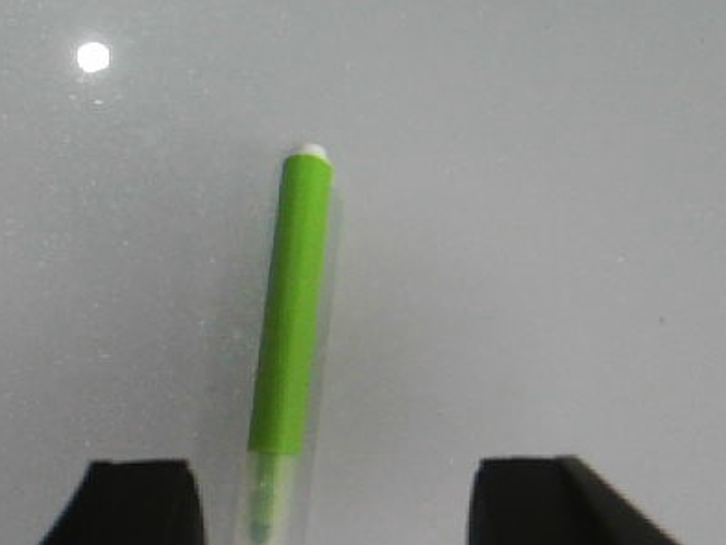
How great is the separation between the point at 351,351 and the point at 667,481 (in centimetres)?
10.2

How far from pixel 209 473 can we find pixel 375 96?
135 millimetres

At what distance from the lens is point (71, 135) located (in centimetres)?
29.7

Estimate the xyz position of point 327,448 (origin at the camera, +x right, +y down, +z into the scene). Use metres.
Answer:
(-0.011, 0.053, 0.275)

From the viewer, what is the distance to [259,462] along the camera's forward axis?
0.272m

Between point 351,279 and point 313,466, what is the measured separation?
6.0cm

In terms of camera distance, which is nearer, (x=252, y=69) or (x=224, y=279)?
(x=224, y=279)

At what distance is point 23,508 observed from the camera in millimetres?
263

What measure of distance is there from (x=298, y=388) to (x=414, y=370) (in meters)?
0.037

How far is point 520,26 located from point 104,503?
0.259m

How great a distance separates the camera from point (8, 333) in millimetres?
277

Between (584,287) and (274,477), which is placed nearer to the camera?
(274,477)

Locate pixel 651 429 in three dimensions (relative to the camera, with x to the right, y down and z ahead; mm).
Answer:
(87, 48, 282)

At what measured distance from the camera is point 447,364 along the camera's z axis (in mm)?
284

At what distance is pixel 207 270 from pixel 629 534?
0.211 metres

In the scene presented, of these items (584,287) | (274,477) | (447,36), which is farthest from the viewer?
(447,36)

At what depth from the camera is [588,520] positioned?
96 mm

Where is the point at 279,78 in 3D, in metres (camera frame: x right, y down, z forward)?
(-0.028, -0.066, 0.308)

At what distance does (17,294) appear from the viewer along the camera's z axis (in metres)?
0.281

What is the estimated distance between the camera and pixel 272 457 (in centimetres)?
27.2

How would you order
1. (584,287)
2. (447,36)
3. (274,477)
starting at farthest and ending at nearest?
1. (447,36)
2. (584,287)
3. (274,477)

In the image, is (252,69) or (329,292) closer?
(329,292)

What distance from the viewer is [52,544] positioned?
0.091m
